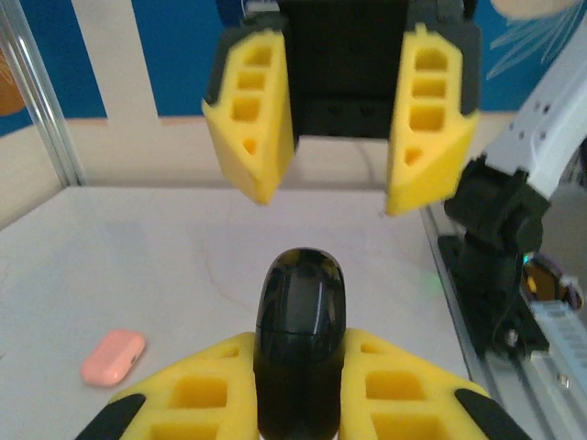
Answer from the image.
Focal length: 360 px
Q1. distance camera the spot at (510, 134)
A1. 13.8 inches.

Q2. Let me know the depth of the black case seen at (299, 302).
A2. 3.0 inches.

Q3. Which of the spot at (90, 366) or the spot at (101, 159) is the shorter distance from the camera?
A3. The spot at (90, 366).

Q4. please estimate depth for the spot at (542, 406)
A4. 12.0 inches.

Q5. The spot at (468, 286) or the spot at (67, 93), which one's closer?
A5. The spot at (468, 286).

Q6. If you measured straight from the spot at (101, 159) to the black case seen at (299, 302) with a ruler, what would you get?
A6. 32.6 inches.

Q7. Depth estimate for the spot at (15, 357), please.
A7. 14.9 inches.

